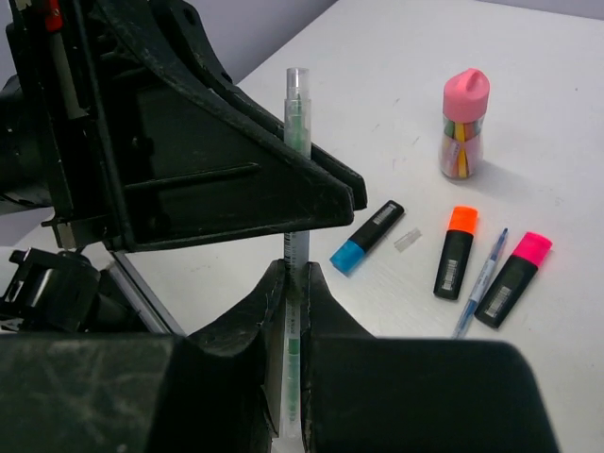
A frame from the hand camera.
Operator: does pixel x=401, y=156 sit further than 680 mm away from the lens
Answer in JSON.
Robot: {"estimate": false}
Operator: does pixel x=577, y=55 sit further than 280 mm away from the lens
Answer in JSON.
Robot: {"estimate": true}
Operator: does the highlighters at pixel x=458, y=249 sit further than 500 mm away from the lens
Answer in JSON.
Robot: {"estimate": false}
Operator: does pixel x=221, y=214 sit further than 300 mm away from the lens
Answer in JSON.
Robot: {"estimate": false}
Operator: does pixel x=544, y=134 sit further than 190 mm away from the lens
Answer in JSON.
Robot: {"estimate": true}
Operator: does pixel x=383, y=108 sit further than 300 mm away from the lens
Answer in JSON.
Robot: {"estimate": true}
